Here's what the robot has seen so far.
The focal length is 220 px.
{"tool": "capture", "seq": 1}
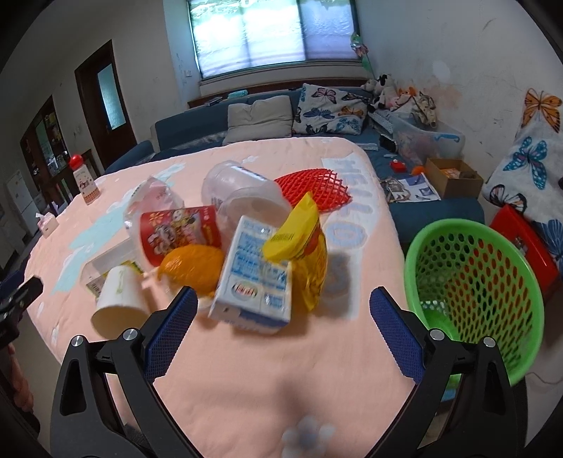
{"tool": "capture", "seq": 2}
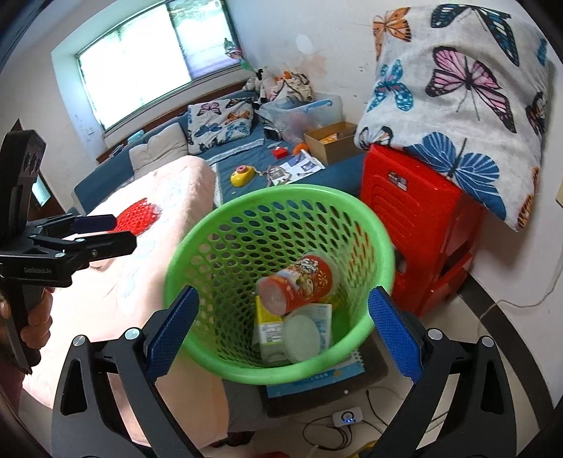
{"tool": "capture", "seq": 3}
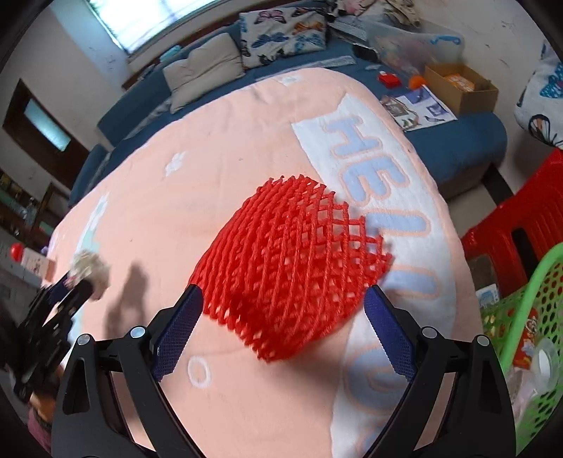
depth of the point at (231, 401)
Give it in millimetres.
It's about 122mm away.
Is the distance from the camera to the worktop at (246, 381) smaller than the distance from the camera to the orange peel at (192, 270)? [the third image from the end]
yes
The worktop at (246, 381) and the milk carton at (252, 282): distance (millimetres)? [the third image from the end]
It's about 93mm.
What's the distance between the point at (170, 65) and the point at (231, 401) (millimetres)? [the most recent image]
Roughly 1882mm.
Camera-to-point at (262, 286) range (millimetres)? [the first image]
Its depth is about 180mm.
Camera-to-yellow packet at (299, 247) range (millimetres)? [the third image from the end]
The depth is 172mm.
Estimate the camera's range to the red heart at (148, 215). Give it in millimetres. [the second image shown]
Looks like 357mm.
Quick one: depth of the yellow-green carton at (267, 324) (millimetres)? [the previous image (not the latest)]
The depth is 294mm.
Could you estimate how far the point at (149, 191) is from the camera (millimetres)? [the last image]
That's 278mm.
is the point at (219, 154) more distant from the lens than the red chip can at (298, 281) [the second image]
yes
